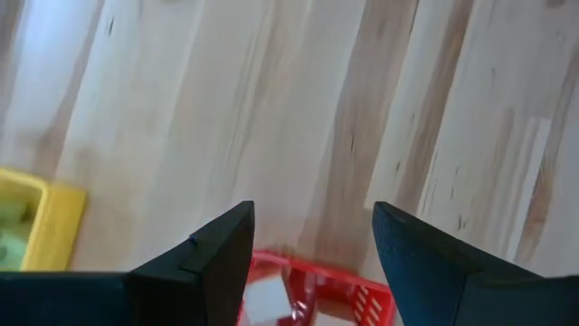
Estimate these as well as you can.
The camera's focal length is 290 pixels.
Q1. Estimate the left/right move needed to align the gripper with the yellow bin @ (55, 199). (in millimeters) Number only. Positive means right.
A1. -182

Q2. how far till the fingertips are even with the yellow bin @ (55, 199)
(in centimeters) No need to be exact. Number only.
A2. 9

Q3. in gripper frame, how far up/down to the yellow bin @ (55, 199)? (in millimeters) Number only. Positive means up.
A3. -40

